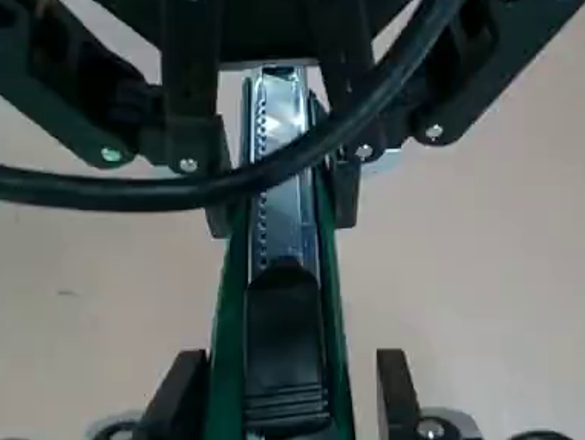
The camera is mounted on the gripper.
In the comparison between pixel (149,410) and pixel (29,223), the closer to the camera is pixel (149,410).
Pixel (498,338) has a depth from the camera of 543 mm.
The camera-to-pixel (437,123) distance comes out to 142 mm.
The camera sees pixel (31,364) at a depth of 564 mm.
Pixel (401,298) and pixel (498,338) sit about 95 mm from each other.
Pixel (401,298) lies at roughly 551 mm from the camera.
